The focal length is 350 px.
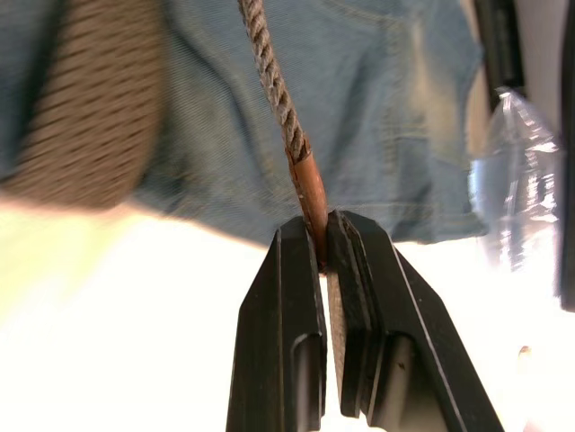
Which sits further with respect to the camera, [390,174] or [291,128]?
[390,174]

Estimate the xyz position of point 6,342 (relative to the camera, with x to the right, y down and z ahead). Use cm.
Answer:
(-8.9, 4.1, 10.9)

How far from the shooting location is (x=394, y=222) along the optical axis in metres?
0.267

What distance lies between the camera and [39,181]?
110 mm

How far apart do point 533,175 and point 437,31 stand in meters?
0.197

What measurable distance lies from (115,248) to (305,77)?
0.466 feet

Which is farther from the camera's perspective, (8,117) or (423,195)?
(423,195)

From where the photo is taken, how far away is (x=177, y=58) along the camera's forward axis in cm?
14.3

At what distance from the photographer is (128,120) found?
0.125 metres

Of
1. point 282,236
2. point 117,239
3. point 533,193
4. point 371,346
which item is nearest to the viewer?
point 371,346

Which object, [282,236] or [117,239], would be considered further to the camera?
[117,239]

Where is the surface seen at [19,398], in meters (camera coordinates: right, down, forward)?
(-0.086, 0.059, 0.111)

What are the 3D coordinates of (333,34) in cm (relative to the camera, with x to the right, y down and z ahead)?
(2.9, -11.8, 23.4)

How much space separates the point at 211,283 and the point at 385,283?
0.114m

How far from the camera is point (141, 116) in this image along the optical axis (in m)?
0.129

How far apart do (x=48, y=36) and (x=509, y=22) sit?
0.635m

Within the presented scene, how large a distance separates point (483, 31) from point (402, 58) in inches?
13.47

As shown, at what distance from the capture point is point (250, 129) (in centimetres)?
17.1

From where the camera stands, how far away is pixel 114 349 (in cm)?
13.2

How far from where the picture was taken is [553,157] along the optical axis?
0.407 m

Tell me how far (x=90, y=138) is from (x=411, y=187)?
238mm

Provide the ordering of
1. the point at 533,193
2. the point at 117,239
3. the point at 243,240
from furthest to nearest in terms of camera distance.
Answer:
the point at 533,193 > the point at 243,240 > the point at 117,239

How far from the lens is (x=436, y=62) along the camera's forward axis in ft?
1.239
